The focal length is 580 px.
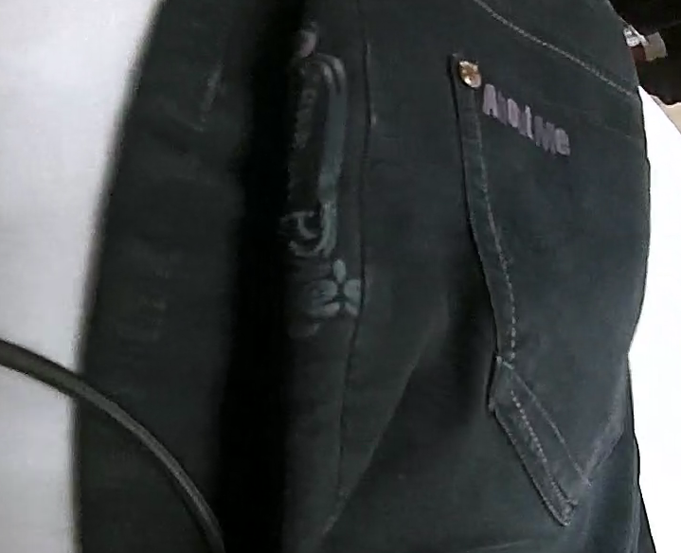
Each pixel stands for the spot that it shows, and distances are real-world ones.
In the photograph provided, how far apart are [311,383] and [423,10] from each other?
118 millimetres

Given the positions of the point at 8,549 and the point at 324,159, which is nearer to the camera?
the point at 8,549

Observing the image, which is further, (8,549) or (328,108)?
(328,108)

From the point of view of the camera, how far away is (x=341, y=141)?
5.24 inches

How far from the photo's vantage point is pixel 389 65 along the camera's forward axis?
14.9cm

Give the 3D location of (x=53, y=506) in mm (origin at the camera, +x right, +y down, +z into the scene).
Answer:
(-57, 43, 99)

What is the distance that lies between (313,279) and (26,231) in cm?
6.1

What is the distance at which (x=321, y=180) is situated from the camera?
12.8 centimetres

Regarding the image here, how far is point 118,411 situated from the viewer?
4.09 inches

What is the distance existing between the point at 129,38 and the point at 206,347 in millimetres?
78

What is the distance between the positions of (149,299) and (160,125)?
0.132 ft

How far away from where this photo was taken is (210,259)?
123 millimetres

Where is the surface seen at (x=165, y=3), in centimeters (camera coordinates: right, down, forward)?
(-4.0, -7.2, 13.3)

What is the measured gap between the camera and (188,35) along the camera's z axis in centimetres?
13.3

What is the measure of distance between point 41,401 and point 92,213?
40 millimetres

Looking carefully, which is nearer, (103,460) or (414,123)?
(103,460)

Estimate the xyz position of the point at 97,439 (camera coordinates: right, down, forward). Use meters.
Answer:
(-0.048, 0.031, 0.105)

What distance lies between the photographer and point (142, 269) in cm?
11.7

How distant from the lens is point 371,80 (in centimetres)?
14.3

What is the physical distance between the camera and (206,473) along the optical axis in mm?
112

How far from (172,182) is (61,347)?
43mm
